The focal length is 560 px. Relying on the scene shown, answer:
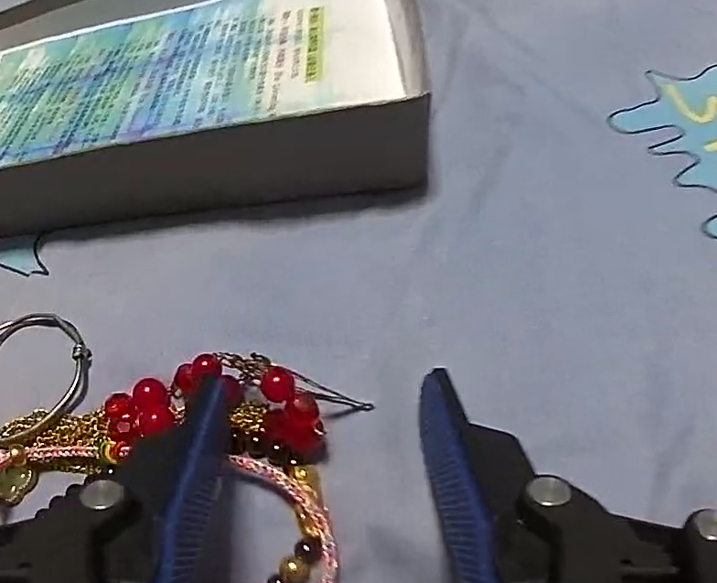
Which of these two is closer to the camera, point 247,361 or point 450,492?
point 450,492

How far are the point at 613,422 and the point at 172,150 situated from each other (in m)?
0.148

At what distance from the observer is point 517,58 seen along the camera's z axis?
0.224 m

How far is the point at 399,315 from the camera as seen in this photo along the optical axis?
154mm

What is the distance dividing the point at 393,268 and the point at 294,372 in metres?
0.043

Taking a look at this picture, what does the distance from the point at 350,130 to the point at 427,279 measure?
0.050 metres

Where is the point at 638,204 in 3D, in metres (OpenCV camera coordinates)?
(0.093, -0.027, 0.168)

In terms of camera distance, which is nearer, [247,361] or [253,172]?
[247,361]

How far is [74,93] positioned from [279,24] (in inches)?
4.57

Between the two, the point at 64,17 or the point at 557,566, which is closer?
the point at 557,566

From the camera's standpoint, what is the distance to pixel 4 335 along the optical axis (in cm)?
16.2

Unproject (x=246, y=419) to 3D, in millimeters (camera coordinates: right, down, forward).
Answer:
(-26, 30, 127)

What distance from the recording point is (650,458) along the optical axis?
0.121 m

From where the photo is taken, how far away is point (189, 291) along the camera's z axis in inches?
6.54

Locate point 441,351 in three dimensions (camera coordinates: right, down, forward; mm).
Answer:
(22, 16, 146)

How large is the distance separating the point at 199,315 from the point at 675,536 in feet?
0.440

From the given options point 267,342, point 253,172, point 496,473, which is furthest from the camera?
point 253,172

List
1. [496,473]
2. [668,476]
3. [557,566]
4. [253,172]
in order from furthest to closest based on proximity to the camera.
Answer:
[253,172], [668,476], [496,473], [557,566]

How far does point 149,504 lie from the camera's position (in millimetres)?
77

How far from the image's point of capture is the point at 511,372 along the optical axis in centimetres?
14.0

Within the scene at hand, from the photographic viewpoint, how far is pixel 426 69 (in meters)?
0.165

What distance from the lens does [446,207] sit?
0.177 meters
